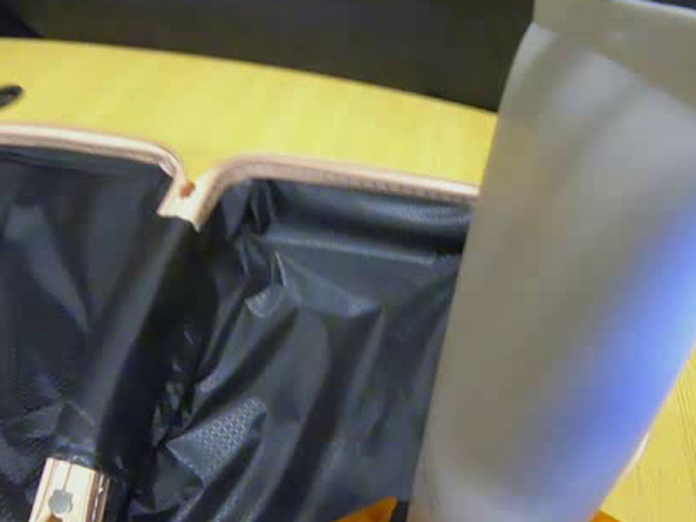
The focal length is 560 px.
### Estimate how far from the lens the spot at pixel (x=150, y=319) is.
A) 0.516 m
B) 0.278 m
B

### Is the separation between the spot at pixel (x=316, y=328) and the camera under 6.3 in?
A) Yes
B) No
B

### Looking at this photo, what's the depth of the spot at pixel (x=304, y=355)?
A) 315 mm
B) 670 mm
A

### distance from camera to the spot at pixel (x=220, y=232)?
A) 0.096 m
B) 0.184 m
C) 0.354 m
C

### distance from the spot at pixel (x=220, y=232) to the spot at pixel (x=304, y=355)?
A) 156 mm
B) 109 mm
B

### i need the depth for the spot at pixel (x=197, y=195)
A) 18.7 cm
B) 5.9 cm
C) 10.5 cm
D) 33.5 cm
D

